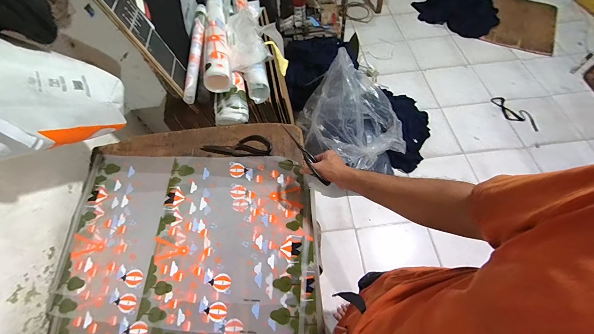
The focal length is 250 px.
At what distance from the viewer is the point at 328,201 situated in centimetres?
149.6

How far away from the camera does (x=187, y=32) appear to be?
928 millimetres

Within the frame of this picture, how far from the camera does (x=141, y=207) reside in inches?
26.05

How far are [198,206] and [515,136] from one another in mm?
2015

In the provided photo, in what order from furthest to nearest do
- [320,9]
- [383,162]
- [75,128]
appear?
1. [320,9]
2. [383,162]
3. [75,128]

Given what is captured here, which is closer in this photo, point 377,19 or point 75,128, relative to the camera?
point 75,128

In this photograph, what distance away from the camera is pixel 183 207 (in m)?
0.657

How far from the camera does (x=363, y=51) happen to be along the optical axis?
7.170 ft

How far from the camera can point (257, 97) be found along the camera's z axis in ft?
2.913

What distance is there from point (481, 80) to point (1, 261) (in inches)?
102.48

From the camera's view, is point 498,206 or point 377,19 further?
point 377,19

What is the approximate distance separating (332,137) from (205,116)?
2.244ft

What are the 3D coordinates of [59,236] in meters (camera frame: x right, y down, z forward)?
(-0.598, 0.176, 0.642)

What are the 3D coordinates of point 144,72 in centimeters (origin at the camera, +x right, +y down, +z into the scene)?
(-52.0, -32.3, 86.7)

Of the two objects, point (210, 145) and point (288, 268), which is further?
point (210, 145)

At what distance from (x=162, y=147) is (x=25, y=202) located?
30.7cm

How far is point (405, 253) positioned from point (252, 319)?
1.096 metres

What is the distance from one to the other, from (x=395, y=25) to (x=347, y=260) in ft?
7.275

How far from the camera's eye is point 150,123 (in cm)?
106.7

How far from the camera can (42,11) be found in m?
0.432

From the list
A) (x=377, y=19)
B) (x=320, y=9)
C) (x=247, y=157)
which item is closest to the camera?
(x=247, y=157)

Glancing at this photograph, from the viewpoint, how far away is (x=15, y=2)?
1.309ft

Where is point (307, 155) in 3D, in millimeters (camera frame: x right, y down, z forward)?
(27, -30, 633)
